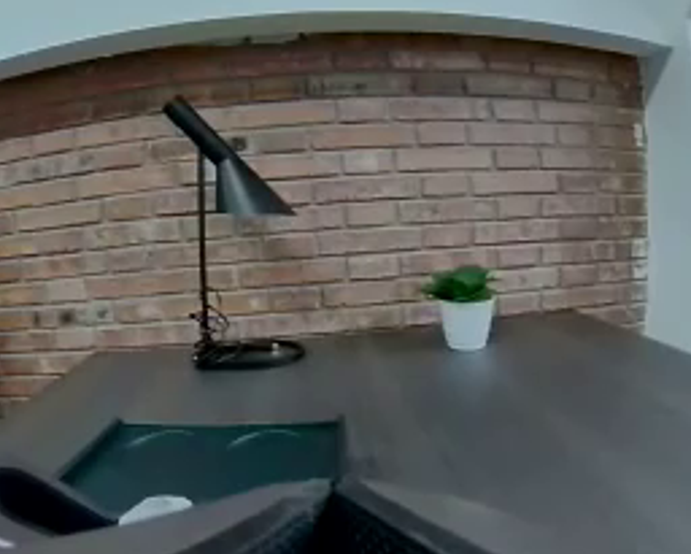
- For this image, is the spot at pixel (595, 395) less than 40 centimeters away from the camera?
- no
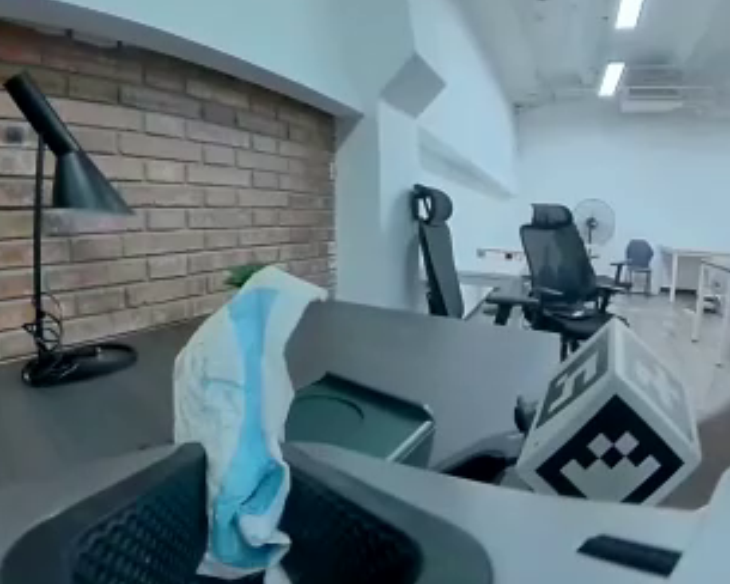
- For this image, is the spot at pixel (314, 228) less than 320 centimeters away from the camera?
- yes
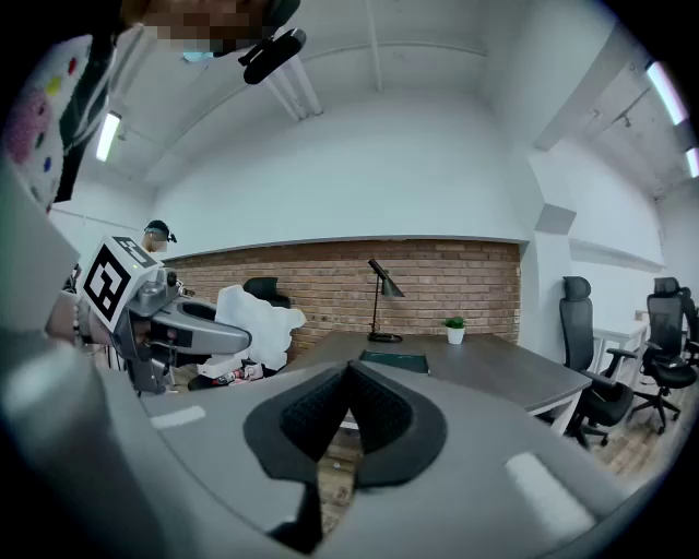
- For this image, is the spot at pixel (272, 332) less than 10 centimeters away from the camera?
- no
